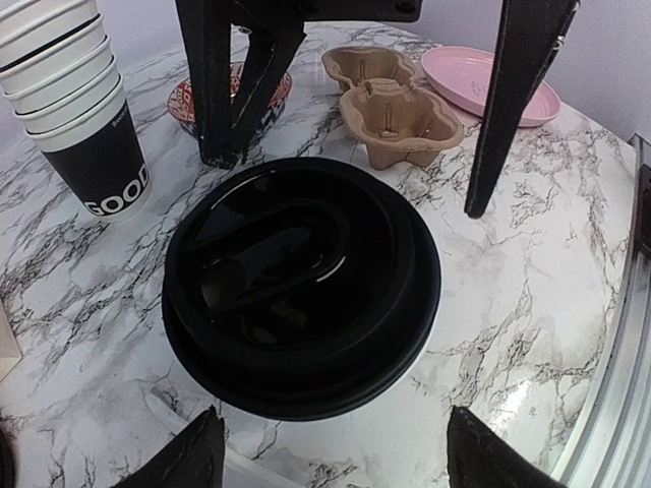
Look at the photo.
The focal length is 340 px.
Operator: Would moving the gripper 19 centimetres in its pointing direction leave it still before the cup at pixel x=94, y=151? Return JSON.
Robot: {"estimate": false}
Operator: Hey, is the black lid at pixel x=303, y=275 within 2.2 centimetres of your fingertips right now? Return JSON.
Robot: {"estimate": false}
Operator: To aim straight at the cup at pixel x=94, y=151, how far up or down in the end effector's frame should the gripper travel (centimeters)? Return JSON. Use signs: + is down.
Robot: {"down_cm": -6.9}
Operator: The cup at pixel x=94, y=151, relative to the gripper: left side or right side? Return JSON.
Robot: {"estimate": "left"}
